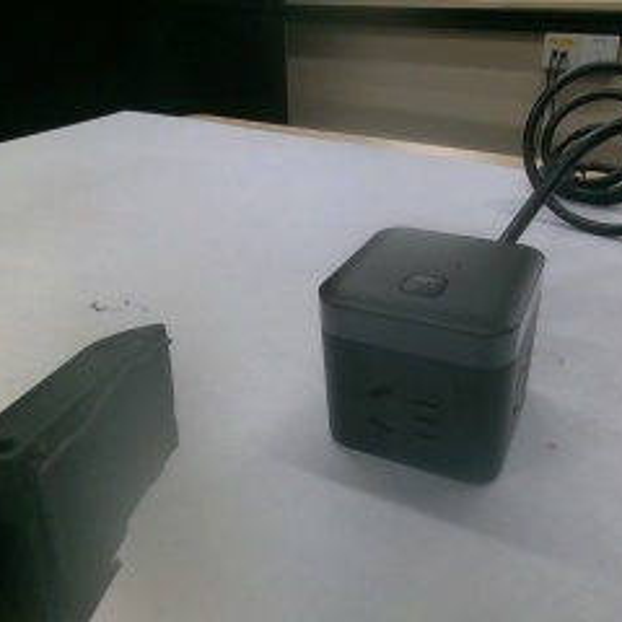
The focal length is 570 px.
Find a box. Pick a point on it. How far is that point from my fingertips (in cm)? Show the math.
Where the fingertips would meet: at (419, 343), depth ≈ 11.2 cm
Box: at (431, 299), depth ≈ 15.8 cm
Forward = object depth − fingertip depth = 15.8 − 11.2 = 4.6 cm
Right of the fingertips ≈ 0.7 cm
Down from the fingertips ≈ -1.0 cm
Distance = √(forward² + right² + down²) = √(4.6² + 0.7² + (-1.0)²) = 4.8 cm
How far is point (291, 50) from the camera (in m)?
1.691
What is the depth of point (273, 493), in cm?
17.4
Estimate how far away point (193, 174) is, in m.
0.443
